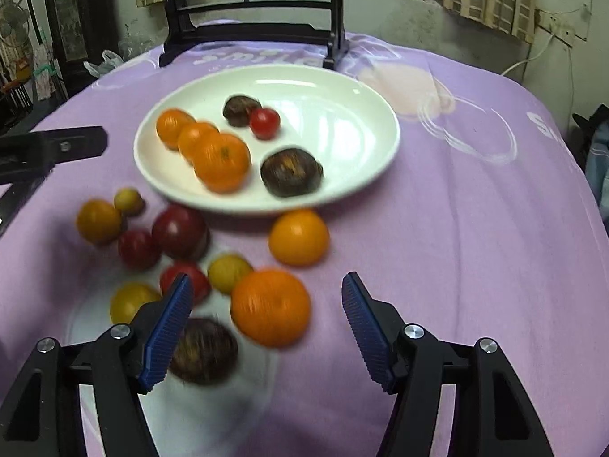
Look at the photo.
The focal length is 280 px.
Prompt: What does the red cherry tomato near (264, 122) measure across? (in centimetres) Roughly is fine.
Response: about 3 cm

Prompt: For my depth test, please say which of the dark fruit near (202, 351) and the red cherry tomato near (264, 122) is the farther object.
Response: the red cherry tomato

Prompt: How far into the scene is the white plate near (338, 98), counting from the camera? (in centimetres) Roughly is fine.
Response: about 30 cm

